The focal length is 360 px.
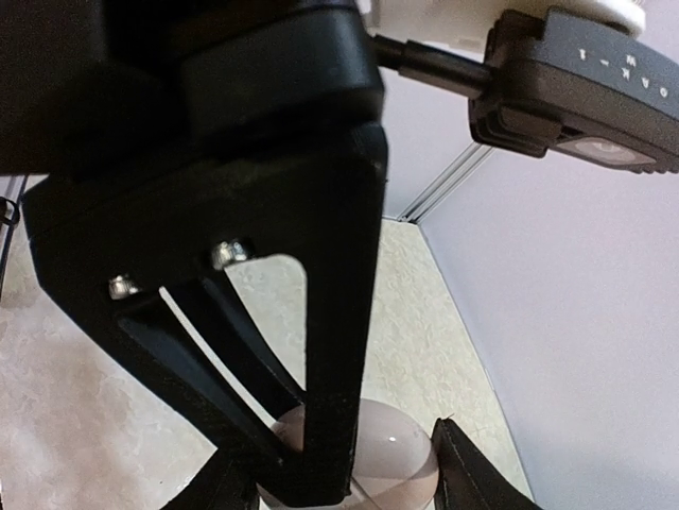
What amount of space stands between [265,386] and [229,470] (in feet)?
0.10

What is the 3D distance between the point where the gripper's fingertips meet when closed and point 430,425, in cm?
43.5

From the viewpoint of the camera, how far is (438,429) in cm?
8.8

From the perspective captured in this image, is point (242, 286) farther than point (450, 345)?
No

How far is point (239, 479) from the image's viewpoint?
0.07 m

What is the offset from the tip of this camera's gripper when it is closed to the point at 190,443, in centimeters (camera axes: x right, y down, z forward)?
(-14.6, 12.9, 20.1)

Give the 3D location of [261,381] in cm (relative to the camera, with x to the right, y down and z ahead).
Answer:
(-2.2, 3.6, 9.5)

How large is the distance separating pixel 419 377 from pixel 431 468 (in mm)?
460

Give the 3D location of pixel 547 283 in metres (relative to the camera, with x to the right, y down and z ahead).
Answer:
(0.352, 0.051, 0.547)

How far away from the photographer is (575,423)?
0.47 meters

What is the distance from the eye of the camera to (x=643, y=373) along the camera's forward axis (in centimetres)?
39.3

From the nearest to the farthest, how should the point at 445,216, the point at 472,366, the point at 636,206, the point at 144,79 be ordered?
the point at 144,79 < the point at 636,206 < the point at 472,366 < the point at 445,216

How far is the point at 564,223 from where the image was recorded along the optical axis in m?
0.53

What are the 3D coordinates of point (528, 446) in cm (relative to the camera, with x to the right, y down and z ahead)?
(33.8, 34.8, 52.8)

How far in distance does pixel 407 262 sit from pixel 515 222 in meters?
0.21

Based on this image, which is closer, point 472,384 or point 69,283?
point 69,283

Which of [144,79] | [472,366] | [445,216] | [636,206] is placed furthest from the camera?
[445,216]

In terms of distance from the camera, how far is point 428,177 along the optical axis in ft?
2.35

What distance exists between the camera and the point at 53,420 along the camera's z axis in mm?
229

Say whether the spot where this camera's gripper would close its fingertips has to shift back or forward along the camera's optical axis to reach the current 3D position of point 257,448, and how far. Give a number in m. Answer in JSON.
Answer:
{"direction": "back", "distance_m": 0.028}

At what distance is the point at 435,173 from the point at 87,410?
2.287ft

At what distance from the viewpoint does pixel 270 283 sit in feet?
1.52

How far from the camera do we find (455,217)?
2.357 ft

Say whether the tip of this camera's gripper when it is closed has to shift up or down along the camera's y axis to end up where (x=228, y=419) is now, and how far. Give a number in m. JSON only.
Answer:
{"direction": "up", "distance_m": 0.021}

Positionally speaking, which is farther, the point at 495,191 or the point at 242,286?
the point at 495,191

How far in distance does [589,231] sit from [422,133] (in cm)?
33.0

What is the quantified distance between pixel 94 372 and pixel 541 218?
67.5cm
